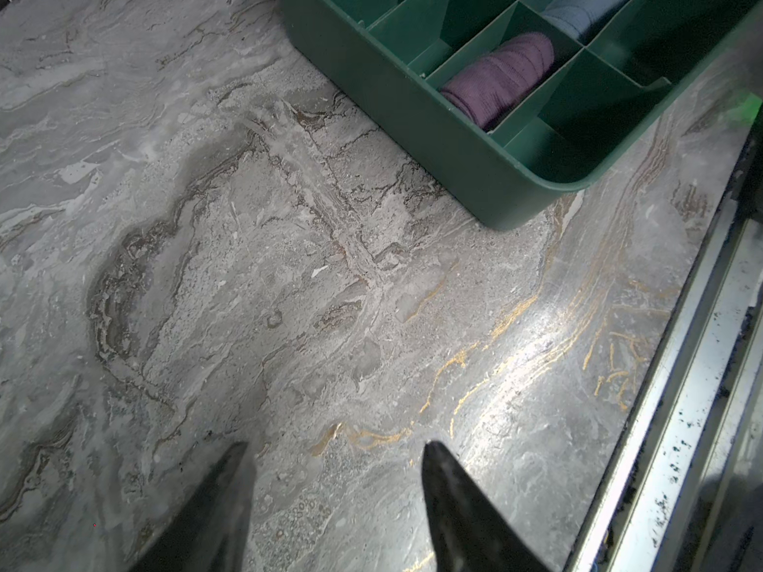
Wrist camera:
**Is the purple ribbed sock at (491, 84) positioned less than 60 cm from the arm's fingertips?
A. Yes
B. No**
A

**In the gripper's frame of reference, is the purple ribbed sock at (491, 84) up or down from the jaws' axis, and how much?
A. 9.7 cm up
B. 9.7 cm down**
A

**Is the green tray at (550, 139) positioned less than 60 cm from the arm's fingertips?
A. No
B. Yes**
B

